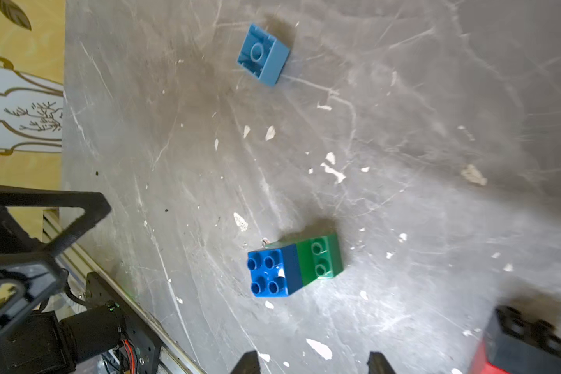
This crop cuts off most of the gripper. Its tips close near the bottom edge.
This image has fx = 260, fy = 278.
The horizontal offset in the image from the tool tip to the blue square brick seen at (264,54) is 3.8 cm left.
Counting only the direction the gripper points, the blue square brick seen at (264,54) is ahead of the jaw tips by 19.0 cm.
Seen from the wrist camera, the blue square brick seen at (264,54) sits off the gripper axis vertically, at 10.3 cm up.
